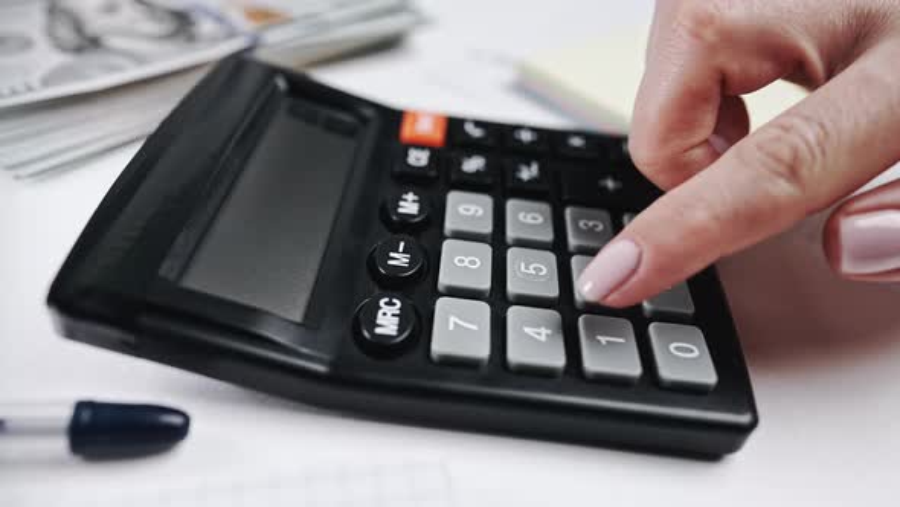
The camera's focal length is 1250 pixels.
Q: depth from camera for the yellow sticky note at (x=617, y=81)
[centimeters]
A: Estimated at 32.9 cm.
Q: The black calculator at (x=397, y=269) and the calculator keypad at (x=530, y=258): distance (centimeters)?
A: ~2.8 cm
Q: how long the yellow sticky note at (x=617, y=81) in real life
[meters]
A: Approximately 0.075 m.
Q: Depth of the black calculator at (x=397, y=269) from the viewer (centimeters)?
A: Looks like 22.9 cm.
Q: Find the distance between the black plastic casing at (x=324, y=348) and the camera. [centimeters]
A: Looks like 21.2 cm.
